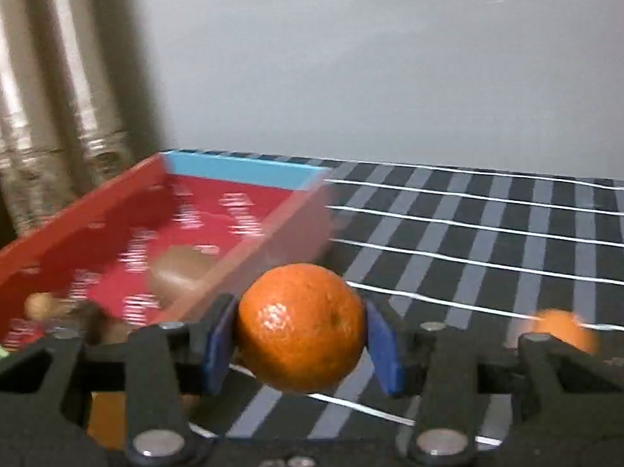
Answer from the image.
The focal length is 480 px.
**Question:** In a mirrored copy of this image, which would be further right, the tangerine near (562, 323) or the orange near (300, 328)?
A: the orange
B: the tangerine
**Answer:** A

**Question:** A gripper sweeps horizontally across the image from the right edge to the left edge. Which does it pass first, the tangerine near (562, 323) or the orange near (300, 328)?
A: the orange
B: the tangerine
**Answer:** B

